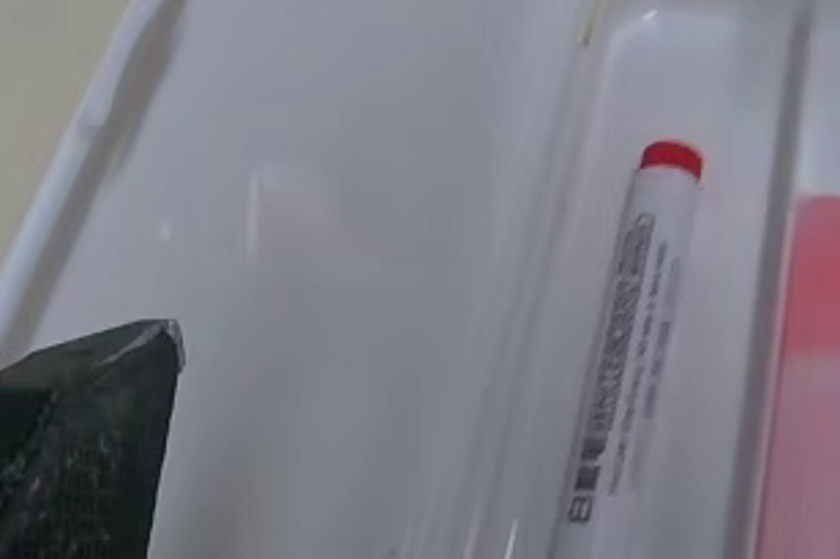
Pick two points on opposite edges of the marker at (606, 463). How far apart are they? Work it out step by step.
True span ≈ 1.3 cm
Endpoints: (572, 457), (639, 470)
Apparent span = √((639 − 572)² + (470 − 457)²) = 68 px
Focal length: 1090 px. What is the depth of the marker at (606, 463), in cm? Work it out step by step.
Distance from the camera = focal length × true span / apparent span = 1090 × 1.3 / 68 = 20.8 cm
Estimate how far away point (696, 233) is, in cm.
23.2
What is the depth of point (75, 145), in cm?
16.2
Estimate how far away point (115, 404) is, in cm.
8.7
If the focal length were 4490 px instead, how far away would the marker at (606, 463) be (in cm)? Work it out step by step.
Distance from the camera = focal length × true span / apparent span = 4490 × 1.3 / 68 = 85.8 cm
